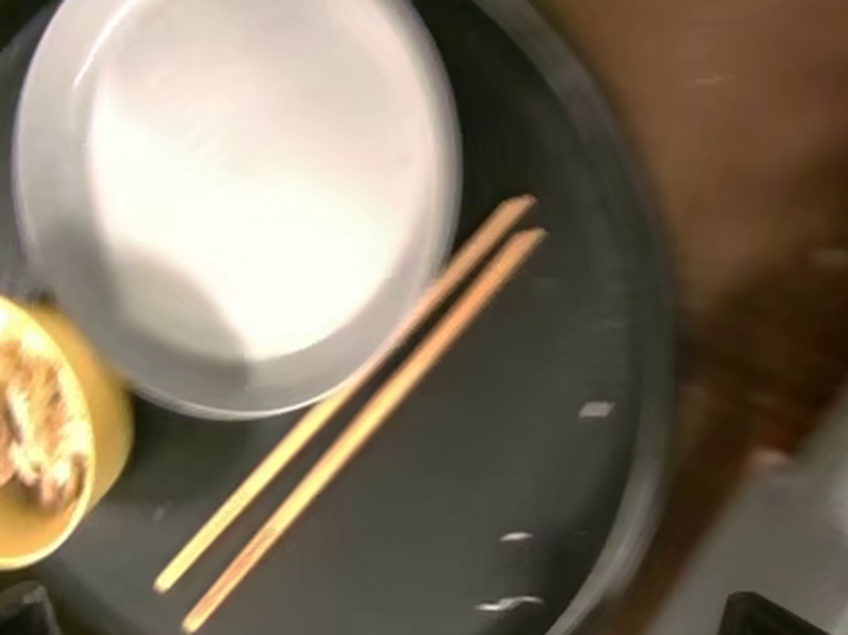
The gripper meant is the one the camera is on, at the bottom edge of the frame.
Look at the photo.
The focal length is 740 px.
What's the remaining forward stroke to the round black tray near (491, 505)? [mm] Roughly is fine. Around 175 mm.
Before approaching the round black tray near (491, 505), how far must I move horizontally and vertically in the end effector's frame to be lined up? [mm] 43 mm right, 107 mm down.
